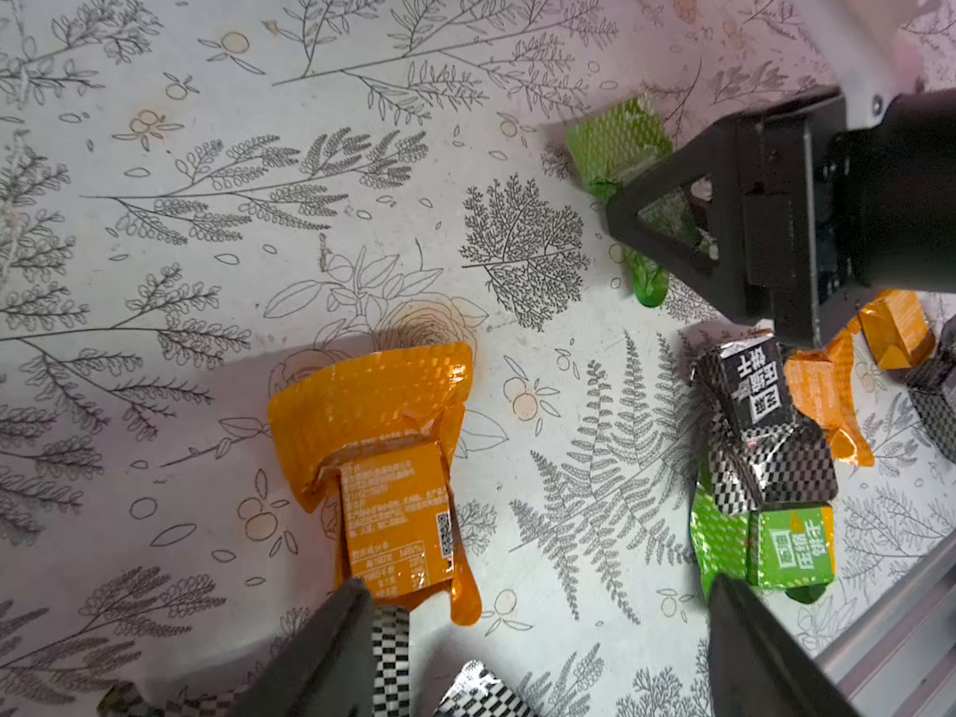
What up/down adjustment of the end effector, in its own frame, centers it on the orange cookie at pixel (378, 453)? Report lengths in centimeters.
The TCP, moving up or down in the end effector's frame to center on the orange cookie at pixel (378, 453), needs to go 2.9 centimeters down.

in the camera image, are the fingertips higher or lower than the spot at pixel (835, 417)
The fingertips are lower in the camera image.

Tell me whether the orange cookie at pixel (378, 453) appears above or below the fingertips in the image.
In the image, the orange cookie at pixel (378, 453) is above the fingertips.

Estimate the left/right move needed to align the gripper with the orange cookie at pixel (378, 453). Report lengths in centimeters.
The arm's lateral step to align the jaws with the orange cookie at pixel (378, 453) is 5.4 centimeters left.

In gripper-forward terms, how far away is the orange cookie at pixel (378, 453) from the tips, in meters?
Depth-wise, along the approach, the orange cookie at pixel (378, 453) lies in front of the fingers by 0.067 meters.

